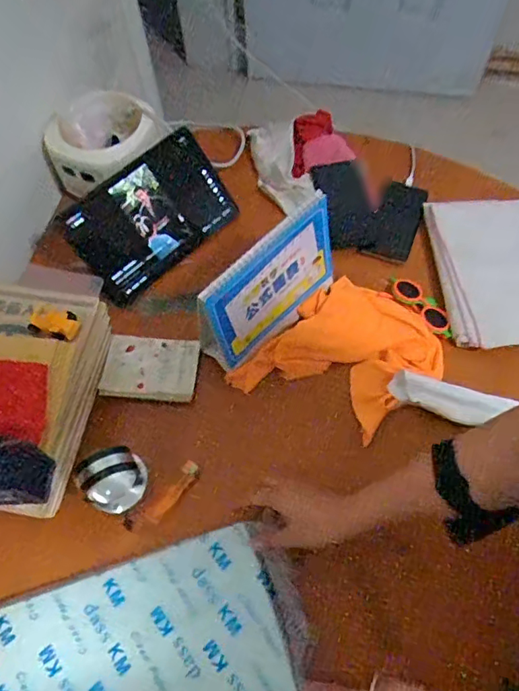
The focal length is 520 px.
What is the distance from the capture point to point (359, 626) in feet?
1.701

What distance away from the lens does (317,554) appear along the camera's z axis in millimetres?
548

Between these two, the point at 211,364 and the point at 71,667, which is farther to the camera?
the point at 211,364

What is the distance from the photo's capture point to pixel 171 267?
0.771 m

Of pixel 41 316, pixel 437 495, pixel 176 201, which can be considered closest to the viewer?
pixel 437 495

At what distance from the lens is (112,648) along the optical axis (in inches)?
21.50

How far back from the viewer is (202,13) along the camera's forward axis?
33.58 inches

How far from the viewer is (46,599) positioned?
56.5 cm

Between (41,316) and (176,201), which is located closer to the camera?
(41,316)

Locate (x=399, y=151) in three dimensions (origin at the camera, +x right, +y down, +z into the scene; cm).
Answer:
(25.1, -34.8, 92.2)

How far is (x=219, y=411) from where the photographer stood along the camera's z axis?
67.5 centimetres

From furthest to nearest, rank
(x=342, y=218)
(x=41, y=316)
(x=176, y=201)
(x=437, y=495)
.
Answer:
(x=342, y=218), (x=176, y=201), (x=41, y=316), (x=437, y=495)

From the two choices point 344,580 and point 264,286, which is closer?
point 344,580

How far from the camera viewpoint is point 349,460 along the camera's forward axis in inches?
25.67

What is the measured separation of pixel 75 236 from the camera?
702mm

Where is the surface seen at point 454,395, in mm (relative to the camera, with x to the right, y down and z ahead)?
(248, 64, 657)

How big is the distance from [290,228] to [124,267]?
0.268 meters

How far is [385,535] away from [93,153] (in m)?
0.628

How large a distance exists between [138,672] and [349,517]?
0.889 ft

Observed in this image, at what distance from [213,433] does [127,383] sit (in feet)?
0.440

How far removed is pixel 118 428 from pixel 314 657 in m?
0.343

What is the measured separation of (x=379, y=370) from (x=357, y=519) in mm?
219

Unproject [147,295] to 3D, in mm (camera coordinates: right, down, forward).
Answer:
(-165, -74, 762)
